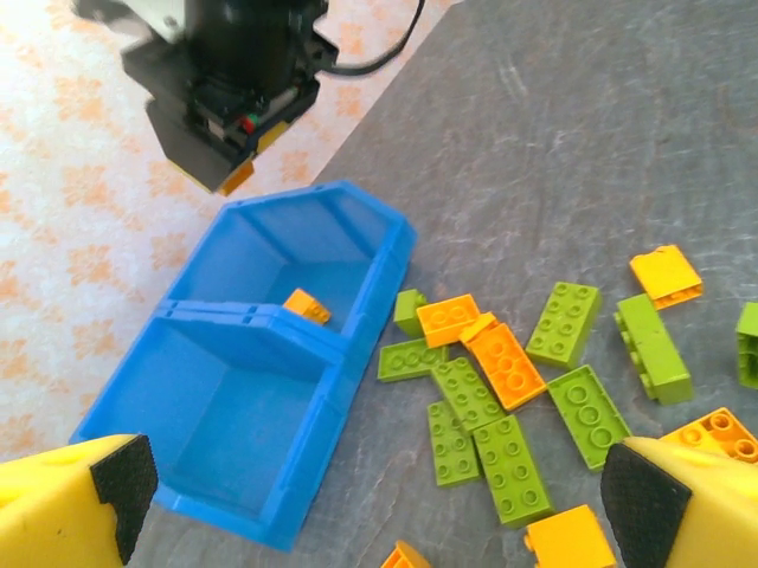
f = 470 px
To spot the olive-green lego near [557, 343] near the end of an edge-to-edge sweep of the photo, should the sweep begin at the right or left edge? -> left
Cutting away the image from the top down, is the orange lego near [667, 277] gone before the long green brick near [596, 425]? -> yes
